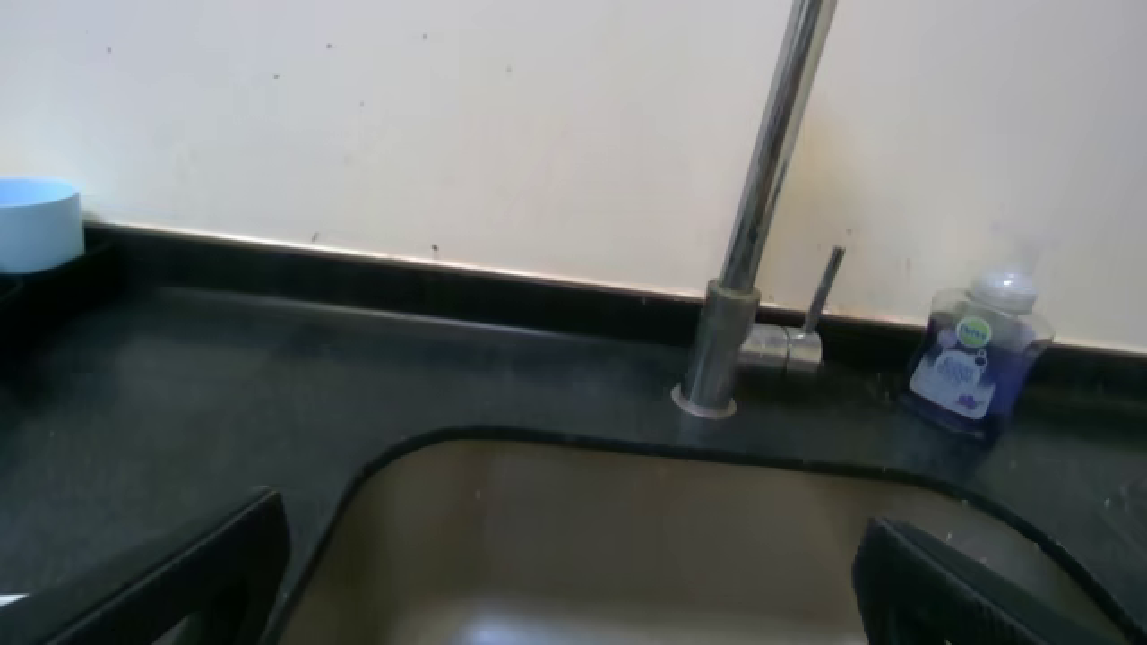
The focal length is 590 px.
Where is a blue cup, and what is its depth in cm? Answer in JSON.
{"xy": [42, 223], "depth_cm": 40.9}
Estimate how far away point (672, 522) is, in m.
0.42
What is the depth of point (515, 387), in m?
0.43
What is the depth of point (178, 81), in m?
0.44
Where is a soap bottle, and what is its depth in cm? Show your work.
Pixel: (986, 343)
Endpoints: (940, 424), (1016, 271)
Size in pixels = sqrt((1016 - 940)^2 + (424 - 271)^2) = 171 px
True size: about 12.8 cm
Depth = focal length * true size / size in pixels = 590 * 12.8 / 171 = 44.2 cm
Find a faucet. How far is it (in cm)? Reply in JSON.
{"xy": [735, 343], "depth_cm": 41.3}
